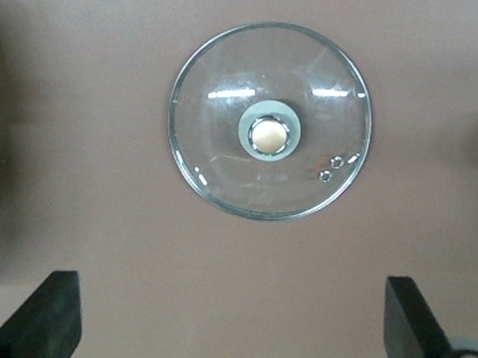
the lid near column 269, row 103 forward offset from the gripper tips along the gripper's axis - 17 inches.
required lateral move for the lid near column 269, row 103 - Right.
Tool tip up/down in camera frame to the lid near column 269, row 103 - Up.
